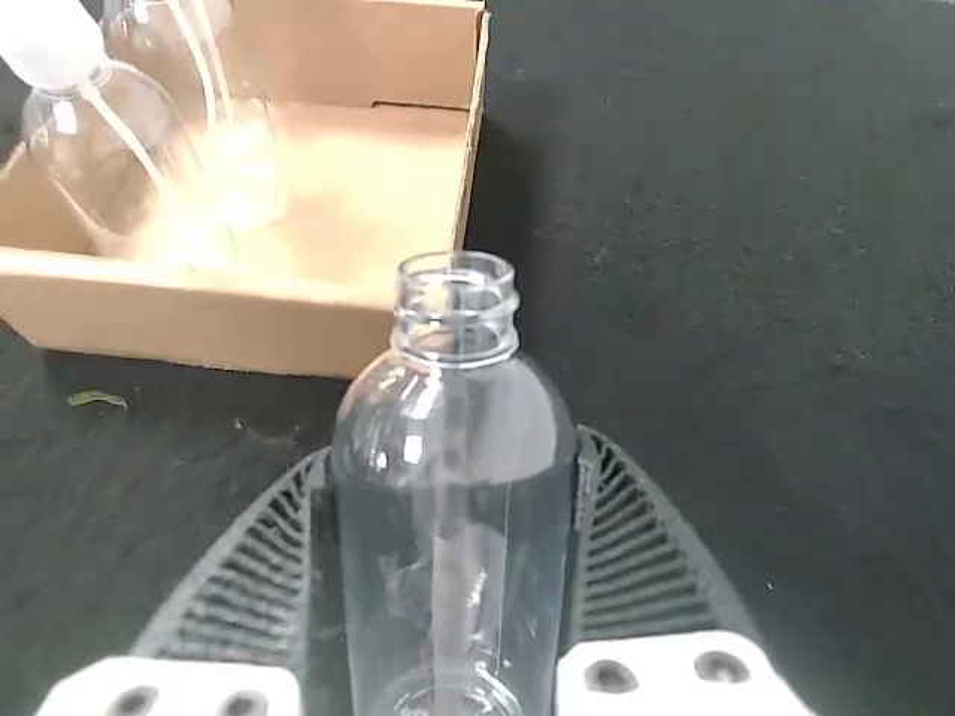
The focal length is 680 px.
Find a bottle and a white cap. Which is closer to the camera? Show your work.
Bottle: pixel (452, 458), depth ≈ 9.9 cm
White cap: pixel (51, 41), depth ≈ 16.3 cm
Compare the depths: 9.9 < 16.3
Closer to the camera: bottle
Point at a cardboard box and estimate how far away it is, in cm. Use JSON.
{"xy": [373, 88], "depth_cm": 29.9}
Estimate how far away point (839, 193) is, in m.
0.279
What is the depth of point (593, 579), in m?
0.090
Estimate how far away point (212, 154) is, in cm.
27.7
